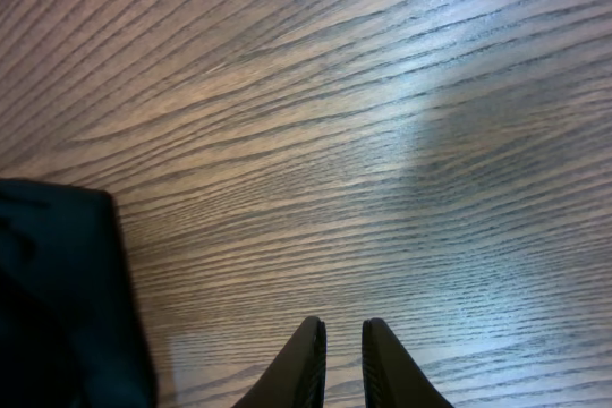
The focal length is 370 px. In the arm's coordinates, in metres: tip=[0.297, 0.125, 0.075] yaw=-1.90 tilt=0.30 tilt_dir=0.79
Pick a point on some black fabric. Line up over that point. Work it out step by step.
Black fabric: at (65, 347)
Where the gripper would land: (392, 226)
Offset right in the picture ≈ -0.195 m
Offset up in the picture ≈ -0.092 m
Picture right, in the arm's axes = (cos(yaw), sin(yaw)) = (cos(-1.90), sin(-1.90)) = (-0.323, -0.946)
Picture up, in the arm's axes = (-sin(yaw), cos(yaw)) = (0.946, -0.323)
Move = offset right · picture right + offset up · picture up = -0.195 · (-0.323, -0.946) + (-0.092) · (0.946, -0.323) = (-0.024, 0.214) m
Target = tip + move = (0.297, 0.125) + (-0.024, 0.214) = (0.273, 0.339) m
Length of the move = √((-0.024)² + 0.214²) = 0.215 m
Lined up before the move (within 0.02 m)? 0.215 ≥ 0.02, so no
